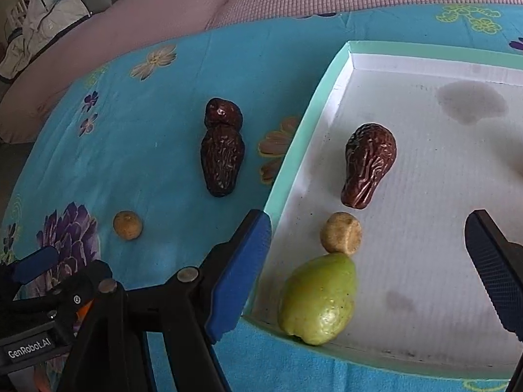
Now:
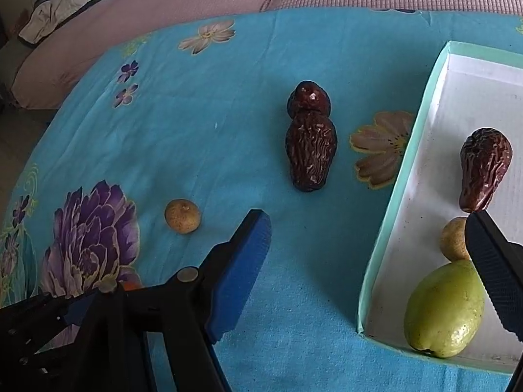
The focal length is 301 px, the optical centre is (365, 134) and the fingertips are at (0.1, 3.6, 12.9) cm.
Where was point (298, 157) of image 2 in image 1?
[208, 166]
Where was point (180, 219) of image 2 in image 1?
[125, 227]
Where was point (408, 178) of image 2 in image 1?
[295, 178]
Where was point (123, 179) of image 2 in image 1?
[87, 199]
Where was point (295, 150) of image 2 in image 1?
[206, 161]
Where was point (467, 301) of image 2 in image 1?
[322, 292]
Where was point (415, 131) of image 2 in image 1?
[299, 135]
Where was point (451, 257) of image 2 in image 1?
[328, 249]
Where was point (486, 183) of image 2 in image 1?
[361, 178]
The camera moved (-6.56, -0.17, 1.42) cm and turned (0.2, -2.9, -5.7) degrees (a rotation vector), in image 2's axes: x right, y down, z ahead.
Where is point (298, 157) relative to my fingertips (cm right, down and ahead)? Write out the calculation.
Match in image 1: (208, 166)
Lens distortion: too large to triangulate
Estimated depth ~ 19.5 cm
Right of the camera = (x - centre x) * depth / focal length = (298 - 365) * 19.5 / 301 = -4.3 cm
Down from the camera = (y - centre y) * depth / focal length = (157 - 134) * 19.5 / 301 = 1.5 cm
From the fingertips = (right, down, depth) - fingertips = (-4.3, 1.5, 19.5) - (0.1, 3.6, 12.9) = (-4.4, -2.1, 6.6) cm
If I closed now, would that point be between the fingertips? no
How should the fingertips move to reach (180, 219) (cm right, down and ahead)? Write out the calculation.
Match in image 1: (125, 227)
Lens distortion: too large to triangulate
Estimated depth ~ 17.1 cm
Right of the camera ~ -12.6 cm
Down from the camera ~ 5.8 cm
From the fingertips = (right, down, depth) - fingertips = (-12.6, 5.8, 17.1) - (0.1, 3.6, 12.9) = (-12.7, 2.2, 4.2) cm
If I closed now, would that point be between the fingertips? no
